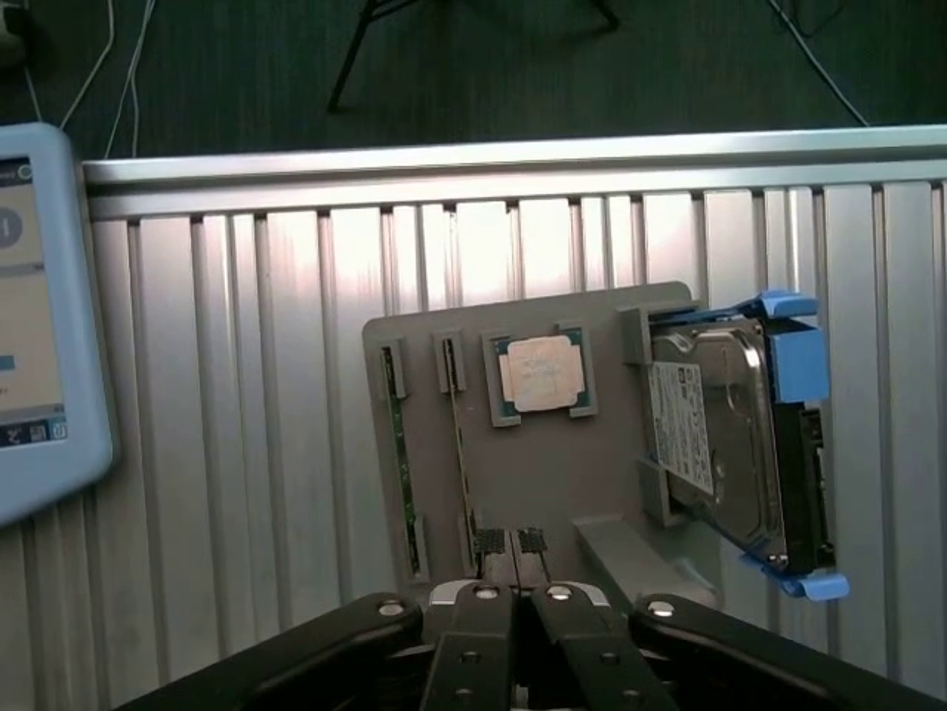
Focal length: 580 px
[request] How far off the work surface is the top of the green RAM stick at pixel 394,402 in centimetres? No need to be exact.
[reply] 3 centimeters.
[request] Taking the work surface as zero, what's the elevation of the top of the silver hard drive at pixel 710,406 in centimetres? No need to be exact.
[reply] 15 centimeters.
